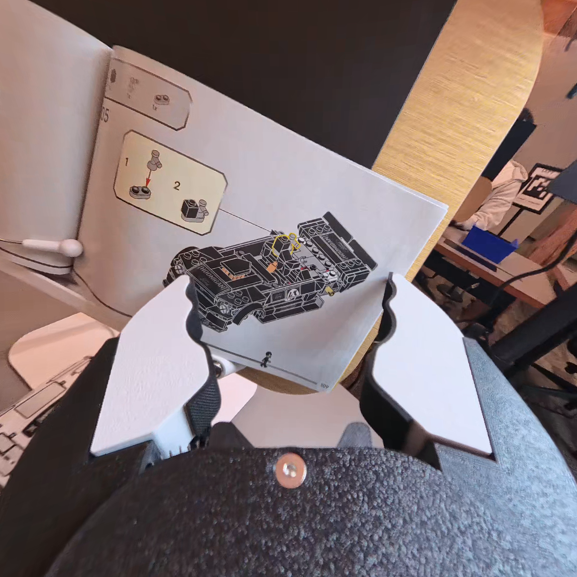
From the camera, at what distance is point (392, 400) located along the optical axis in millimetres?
66

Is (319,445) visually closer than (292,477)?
No

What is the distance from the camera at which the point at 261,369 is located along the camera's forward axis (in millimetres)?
148

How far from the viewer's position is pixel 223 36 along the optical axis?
0.394ft

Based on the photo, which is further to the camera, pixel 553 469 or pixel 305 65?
pixel 305 65

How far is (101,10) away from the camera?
0.12 meters

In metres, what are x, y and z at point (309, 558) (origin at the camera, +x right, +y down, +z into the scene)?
(0.003, 0.041, 0.039)

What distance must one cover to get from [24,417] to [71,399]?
0.24 meters

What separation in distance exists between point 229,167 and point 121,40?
85mm

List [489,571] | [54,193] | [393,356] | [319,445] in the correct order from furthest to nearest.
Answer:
[319,445]
[54,193]
[393,356]
[489,571]

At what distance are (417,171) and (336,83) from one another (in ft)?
0.18

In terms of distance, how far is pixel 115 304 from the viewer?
14.7cm

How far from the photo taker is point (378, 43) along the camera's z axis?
0.11m

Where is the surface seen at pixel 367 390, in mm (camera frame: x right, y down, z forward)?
(22, 28, 72)

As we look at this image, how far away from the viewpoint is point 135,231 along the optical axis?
0.13m

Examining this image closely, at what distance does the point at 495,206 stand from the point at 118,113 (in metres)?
1.79

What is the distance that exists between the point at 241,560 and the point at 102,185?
163mm

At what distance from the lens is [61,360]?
274mm

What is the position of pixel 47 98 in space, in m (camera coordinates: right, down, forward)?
(-0.116, -0.091, 0.126)

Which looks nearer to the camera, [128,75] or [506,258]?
[128,75]

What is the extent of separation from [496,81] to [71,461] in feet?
0.65

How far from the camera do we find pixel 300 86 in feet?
0.40

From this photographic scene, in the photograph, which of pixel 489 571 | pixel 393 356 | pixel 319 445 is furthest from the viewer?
pixel 319 445
